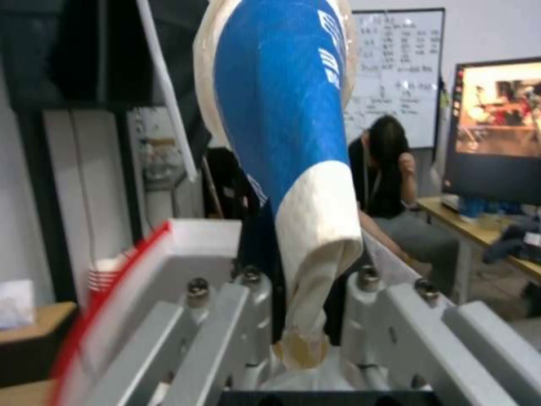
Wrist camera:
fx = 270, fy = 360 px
What's the range from the camera to the spot at pixel column 205, row 233?
[A] 56.8 cm
[B] 91.5 cm
[C] 35.2 cm
[D] 147.4 cm
[C]
distance from camera to the spot at pixel column 198, row 140?
[A] 196.7 cm
[B] 113.3 cm
[B]
Of the two, the spot at pixel column 114, row 204 and the spot at pixel column 519, row 137, which one is farther back?
[A] the spot at pixel column 519, row 137
[B] the spot at pixel column 114, row 204
[B]
distance from camera to the spot at pixel column 456, row 154?
[A] 218.8 cm
[B] 46.2 cm
[C] 100.5 cm
[C]
Where along the depth axis is the spot at pixel column 102, row 251, counting from the camera?
[A] 53.4 cm
[B] 13.7 cm
[C] 105.4 cm
[D] 27.0 cm
[C]
Depth estimate for the spot at pixel column 520, row 185, please.
[A] 422.9 cm
[B] 92.0 cm
[C] 197.3 cm
[D] 906.7 cm
[B]
What's the spatial distance between the spot at pixel column 519, row 137 and the spot at pixel column 520, row 185?
[A] 12.2 cm
[B] 18.3 cm
[C] 27.6 cm
[D] 41.5 cm
[A]
